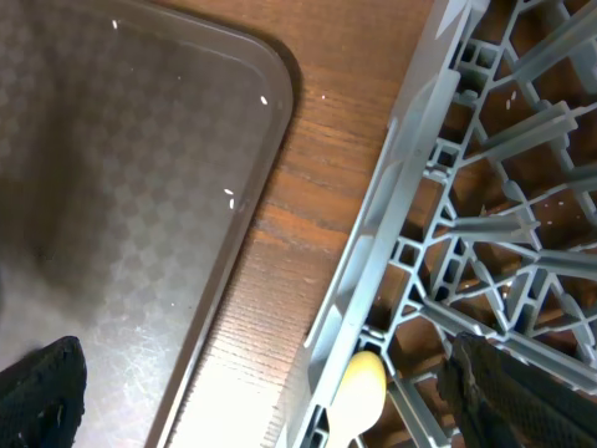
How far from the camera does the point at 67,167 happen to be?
285 mm

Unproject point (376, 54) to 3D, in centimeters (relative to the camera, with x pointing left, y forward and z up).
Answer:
(-5.3, 28.3, 11.7)

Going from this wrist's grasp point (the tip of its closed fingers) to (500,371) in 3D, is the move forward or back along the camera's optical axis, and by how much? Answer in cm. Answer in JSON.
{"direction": "back", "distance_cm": 1.7}

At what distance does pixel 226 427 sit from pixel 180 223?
0.485ft

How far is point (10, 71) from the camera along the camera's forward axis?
28.9cm

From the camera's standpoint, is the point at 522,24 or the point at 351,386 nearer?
the point at 351,386

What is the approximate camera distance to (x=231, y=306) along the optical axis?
28.2 centimetres

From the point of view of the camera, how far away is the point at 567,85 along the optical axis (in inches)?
10.76

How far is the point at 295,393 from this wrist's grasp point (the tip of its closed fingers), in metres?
0.152

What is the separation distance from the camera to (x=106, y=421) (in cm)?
27.9

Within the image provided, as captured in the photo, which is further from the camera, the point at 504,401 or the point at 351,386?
the point at 351,386

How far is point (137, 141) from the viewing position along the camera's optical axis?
0.285 meters

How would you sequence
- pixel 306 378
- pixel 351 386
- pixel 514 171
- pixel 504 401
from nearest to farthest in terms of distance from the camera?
1. pixel 504 401
2. pixel 306 378
3. pixel 351 386
4. pixel 514 171

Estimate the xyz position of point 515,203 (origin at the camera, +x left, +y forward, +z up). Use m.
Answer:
(-0.130, 0.256, 0.012)

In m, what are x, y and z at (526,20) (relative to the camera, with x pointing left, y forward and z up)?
(-0.146, 0.273, 0.131)

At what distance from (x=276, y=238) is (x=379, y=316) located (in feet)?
0.284

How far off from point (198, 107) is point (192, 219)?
8.1 centimetres

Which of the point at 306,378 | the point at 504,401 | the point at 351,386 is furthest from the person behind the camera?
the point at 351,386

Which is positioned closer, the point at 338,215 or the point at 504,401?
the point at 504,401

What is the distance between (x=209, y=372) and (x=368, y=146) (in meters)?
0.193

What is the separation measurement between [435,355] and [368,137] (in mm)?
152

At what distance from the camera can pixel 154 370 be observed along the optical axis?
280 mm

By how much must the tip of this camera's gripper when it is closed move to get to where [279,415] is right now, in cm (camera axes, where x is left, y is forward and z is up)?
(0.4, 18.5, -9.8)

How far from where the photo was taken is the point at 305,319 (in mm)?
281

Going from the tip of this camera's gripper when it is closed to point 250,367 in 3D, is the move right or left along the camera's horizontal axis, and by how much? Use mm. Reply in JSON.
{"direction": "left", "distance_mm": 24}

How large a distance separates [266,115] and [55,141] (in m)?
0.161

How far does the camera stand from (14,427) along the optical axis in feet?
0.217
